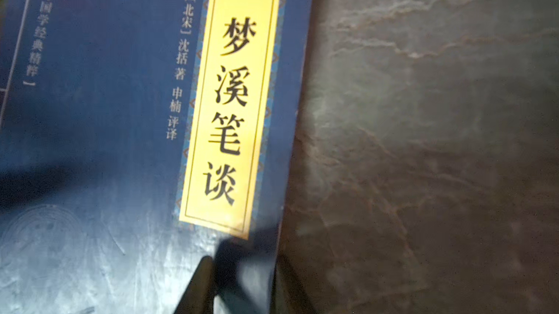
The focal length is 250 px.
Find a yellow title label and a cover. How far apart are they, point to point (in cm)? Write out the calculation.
Yellow title label: pixel (241, 18), depth: about 10.0 cm
Cover: pixel (130, 167), depth: about 11.2 cm
Difference across the image: about 7.6 cm
Depth difference = 11.2 - 10.0 = 1.2 cm
Total distance = sqrt(difference across the image^2 + depth difference^2) = sqrt(7.6^2 + 1.2^2) = 7.7 cm
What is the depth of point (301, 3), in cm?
9.3
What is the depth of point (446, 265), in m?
0.082
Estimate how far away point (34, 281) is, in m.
0.118
